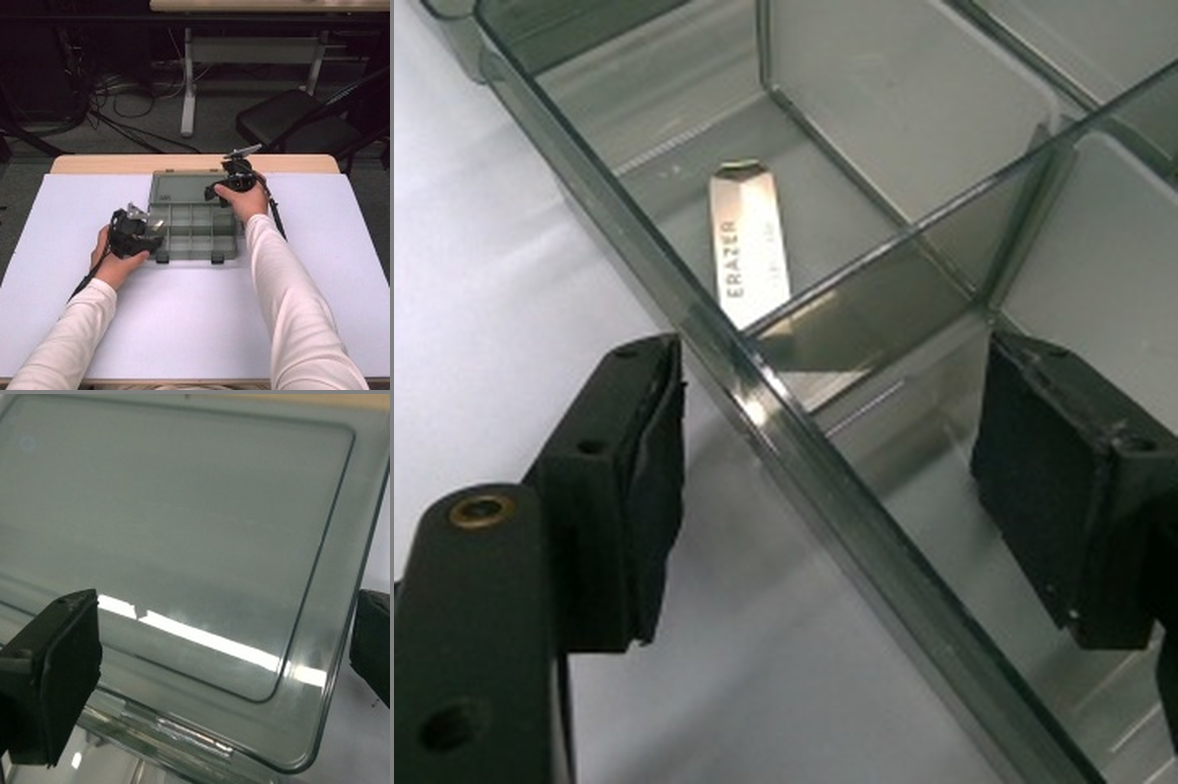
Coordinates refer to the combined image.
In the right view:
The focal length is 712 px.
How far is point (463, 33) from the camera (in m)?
0.10
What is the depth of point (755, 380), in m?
0.07
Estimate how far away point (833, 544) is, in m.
0.10
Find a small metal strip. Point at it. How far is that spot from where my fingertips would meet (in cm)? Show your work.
Where the fingertips would meet: pixel (852, 404), depth ≈ 11.2 cm
Small metal strip: pixel (748, 246), depth ≈ 12.0 cm
Ahead = object depth − fingertip depth = 12.0 − 11.2 = 0.8 cm
Right of the fingertips ≈ -1.7 cm
Down from the fingertips ≈ -2.7 cm
Total distance = √(ahead² + right² + down²) = √(0.8² + (-1.7)² + (-2.7)²) = 3.3 cm
